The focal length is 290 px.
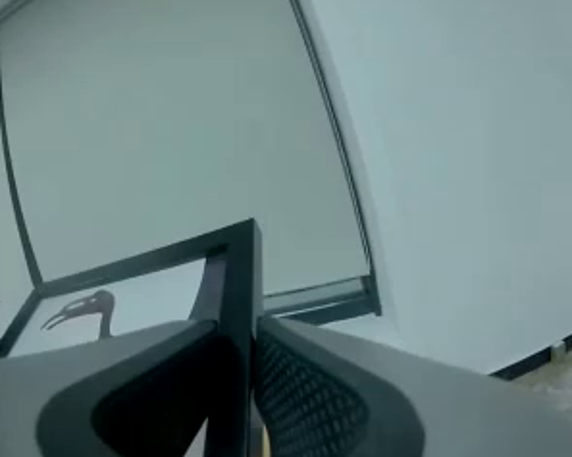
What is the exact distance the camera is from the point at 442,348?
3.417 feet

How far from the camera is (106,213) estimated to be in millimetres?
1166

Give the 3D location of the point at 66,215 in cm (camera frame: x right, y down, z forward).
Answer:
(-106.4, -3.1, 117.7)

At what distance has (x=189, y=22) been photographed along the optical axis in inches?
38.36

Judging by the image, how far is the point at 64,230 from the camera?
119.6 cm

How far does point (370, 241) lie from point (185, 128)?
2.858 ft

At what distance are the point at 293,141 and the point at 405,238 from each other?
1.743ft

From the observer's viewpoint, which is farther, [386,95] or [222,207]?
[222,207]

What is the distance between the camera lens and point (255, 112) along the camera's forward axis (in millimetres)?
1061

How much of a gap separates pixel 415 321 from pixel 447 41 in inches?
37.87

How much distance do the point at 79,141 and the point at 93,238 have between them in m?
0.468

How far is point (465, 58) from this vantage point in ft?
2.703

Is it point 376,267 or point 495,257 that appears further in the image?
point 376,267

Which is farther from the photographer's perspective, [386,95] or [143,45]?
[143,45]

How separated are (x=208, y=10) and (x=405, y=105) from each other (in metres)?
0.872

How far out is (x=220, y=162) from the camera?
43.58 inches

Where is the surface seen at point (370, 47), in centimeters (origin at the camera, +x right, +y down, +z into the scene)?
(29.6, -57.5, 82.9)

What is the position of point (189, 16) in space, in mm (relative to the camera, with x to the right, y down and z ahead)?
(-385, -886, 968)

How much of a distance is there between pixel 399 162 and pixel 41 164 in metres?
1.610

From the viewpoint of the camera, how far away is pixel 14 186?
1.154 m

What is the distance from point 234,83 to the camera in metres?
1.036
